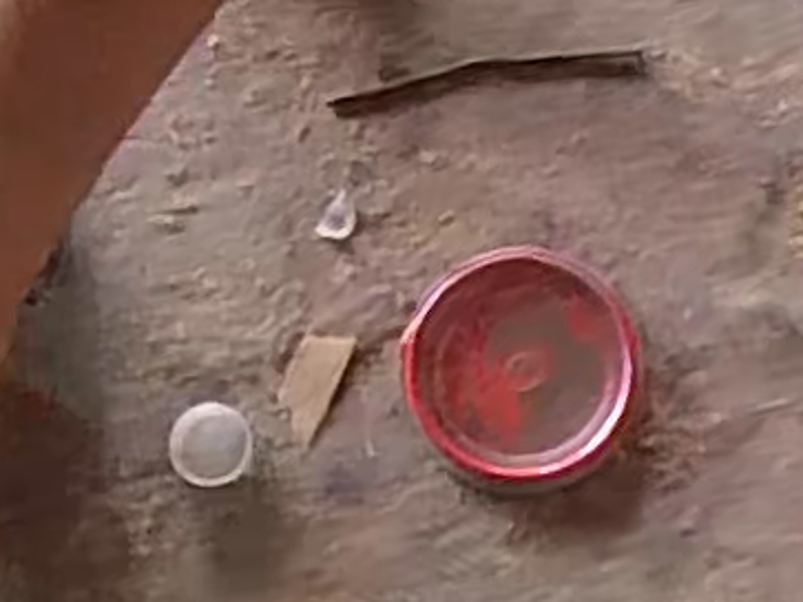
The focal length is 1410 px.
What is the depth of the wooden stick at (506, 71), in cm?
64.8
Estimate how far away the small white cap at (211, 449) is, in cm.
59.4
